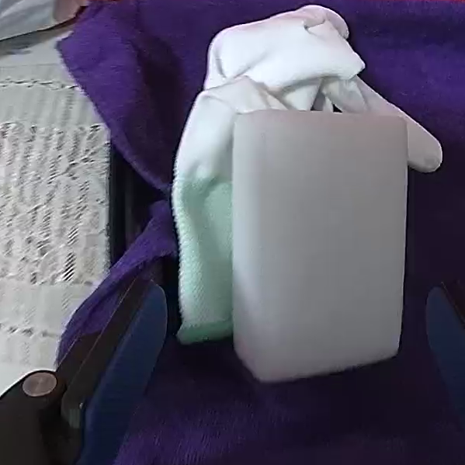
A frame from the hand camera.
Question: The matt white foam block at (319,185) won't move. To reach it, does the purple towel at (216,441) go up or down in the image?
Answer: up

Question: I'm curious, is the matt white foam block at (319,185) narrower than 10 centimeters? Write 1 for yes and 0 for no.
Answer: 1

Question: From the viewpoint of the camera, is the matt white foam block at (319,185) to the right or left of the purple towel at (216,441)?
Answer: right

